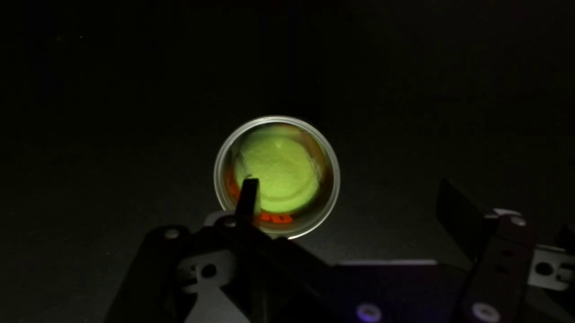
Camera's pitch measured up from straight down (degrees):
8
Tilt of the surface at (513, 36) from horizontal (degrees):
0
